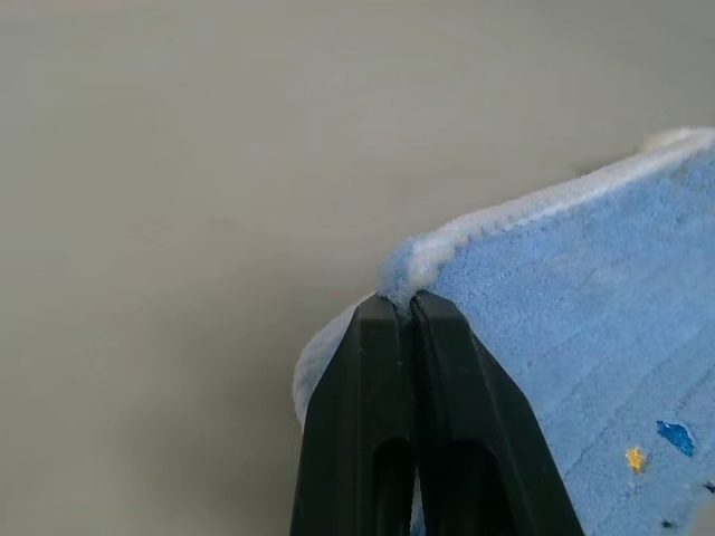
depth of the spot at pixel <442, 323>
[cm] Format: JSON
=> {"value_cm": 7.6}
If you measured from the camera, would the spot at pixel <617, 296> or the spot at pixel <613, 463> be closer? Format: JSON
=> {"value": "spot at pixel <613, 463>"}
dist the spot at pixel <660, 304> to the spot at pixel <665, 472>? [cm] Format: JSON
=> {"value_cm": 5.0}
Please estimate how far the spot at pixel <617, 296> lies from the spot at pixel <613, 463>. [cm] Format: JSON
=> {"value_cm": 4.8}
What's the z-distance of the spot at pixel <665, 472> from the camera? [cm] Format: JSON
=> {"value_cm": 11.2}
How far from the camera would you say the spot at pixel <621, 403> is? [cm] Format: JSON
=> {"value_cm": 11.6}
How far is the spot at pixel <442, 323> from the spot at pixel <627, 403>? [cm] Format: JSON
=> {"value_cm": 7.5}
